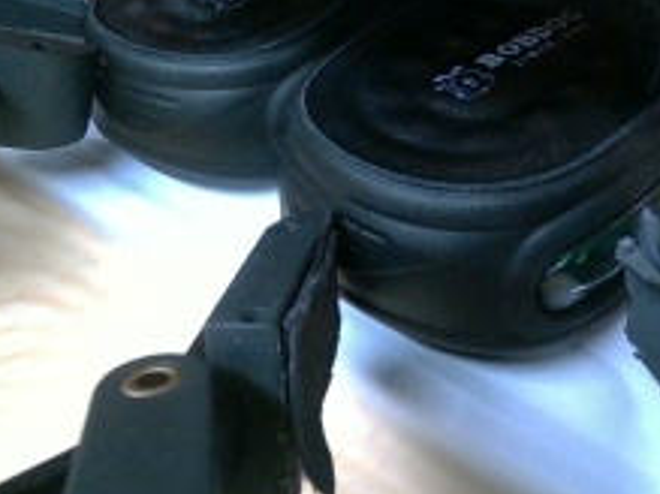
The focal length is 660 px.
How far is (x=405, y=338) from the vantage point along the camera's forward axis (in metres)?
0.132

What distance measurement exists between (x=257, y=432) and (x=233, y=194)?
103mm

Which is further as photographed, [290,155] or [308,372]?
[290,155]

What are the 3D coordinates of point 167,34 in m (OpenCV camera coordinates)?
(-0.034, -0.046, 0.146)

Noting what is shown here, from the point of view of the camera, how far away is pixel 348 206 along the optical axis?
9.8cm

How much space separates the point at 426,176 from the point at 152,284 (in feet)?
0.256

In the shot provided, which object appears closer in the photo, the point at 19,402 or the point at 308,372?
the point at 308,372

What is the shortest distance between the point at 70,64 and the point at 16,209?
5.4cm

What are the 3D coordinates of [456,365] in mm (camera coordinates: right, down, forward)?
(25, 23, 126)

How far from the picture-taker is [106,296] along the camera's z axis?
0.158 meters

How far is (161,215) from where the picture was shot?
17.0 cm

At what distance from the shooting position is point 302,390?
0.075 m

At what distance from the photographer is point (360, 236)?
9.9 centimetres

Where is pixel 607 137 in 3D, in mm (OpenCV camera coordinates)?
(45, -18, 101)

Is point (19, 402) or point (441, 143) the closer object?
point (441, 143)

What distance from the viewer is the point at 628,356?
11.2 centimetres

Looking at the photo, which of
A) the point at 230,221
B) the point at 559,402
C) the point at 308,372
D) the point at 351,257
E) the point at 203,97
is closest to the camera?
the point at 308,372

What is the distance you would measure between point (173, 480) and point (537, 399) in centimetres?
8.2

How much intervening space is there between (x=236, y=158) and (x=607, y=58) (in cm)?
8.3

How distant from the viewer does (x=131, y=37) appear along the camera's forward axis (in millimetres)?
147

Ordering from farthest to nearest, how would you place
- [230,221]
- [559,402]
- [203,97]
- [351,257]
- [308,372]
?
[230,221]
[203,97]
[559,402]
[351,257]
[308,372]

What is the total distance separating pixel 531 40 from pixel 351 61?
0.107ft

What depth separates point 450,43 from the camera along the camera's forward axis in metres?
0.113
